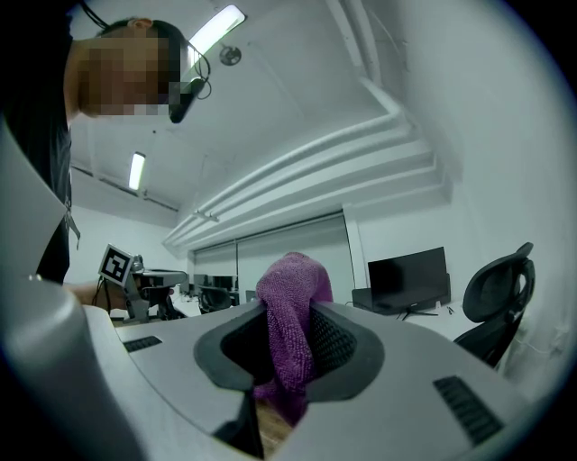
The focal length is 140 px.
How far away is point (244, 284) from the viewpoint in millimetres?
1974

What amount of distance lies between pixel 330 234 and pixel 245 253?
1.35m

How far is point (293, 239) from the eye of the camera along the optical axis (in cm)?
169.7

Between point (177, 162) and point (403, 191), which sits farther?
point (177, 162)

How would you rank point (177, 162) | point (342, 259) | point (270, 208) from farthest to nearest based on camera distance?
point (177, 162)
point (270, 208)
point (342, 259)

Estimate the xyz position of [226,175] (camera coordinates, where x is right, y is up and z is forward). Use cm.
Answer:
(-122.1, 105.3, 234.0)

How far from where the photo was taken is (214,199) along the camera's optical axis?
1422 millimetres

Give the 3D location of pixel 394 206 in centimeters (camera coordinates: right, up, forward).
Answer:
(90.1, 21.0, 101.8)

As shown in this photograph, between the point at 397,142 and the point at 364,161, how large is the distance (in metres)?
0.35

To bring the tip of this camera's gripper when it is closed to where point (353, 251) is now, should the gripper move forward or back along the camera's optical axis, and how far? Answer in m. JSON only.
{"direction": "forward", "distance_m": 1.006}

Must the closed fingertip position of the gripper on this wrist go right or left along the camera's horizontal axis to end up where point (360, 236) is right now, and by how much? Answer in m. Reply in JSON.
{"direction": "right", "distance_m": 0.615}

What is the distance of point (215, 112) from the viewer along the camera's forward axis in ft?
4.79

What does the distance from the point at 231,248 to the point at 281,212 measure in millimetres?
1288

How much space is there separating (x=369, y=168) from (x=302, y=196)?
0.74m

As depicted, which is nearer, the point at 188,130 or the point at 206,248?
the point at 188,130

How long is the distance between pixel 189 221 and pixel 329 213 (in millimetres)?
2061

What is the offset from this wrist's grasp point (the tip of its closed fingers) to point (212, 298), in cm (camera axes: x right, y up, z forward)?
(-52.9, -41.0, 69.0)

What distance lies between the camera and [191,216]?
5.756 feet

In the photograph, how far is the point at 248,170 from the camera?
201.2 centimetres

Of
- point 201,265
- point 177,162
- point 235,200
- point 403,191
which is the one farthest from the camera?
point 201,265

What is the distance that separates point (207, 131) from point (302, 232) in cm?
221.5

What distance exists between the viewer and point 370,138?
1039 millimetres

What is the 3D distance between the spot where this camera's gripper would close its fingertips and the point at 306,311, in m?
0.02

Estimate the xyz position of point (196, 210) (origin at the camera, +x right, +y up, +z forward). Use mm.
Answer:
(-1287, 279, 1639)

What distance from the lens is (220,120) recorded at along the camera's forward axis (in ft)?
5.23

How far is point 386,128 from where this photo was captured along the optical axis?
66.0cm

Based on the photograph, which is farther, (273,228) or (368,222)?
(273,228)
